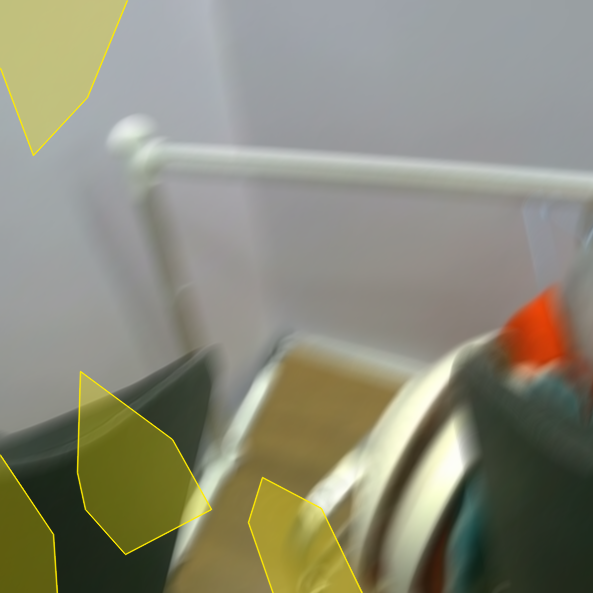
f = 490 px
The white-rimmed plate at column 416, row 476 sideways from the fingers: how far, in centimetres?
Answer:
Right 4.2 centimetres
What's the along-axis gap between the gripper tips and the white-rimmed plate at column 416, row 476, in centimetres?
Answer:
2.1 centimetres
